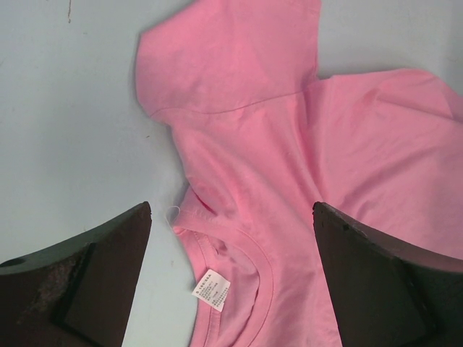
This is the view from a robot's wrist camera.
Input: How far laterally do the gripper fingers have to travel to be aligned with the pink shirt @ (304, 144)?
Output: 8.2 centimeters right
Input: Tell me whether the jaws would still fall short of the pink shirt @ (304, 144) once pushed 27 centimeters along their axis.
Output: no
